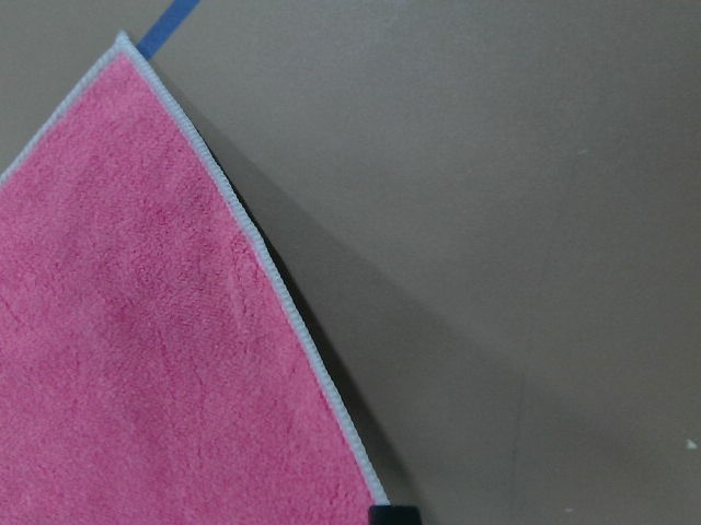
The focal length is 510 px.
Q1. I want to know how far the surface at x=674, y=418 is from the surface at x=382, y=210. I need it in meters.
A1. 0.130 m

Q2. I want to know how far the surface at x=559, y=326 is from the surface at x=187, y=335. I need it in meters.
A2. 0.162 m

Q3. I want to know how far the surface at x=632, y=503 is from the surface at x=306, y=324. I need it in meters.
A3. 0.140 m

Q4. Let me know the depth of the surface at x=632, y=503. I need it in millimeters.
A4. 183 mm

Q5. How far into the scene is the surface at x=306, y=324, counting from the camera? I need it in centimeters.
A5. 21.6 cm

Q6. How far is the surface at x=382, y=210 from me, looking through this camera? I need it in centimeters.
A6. 20.6 cm

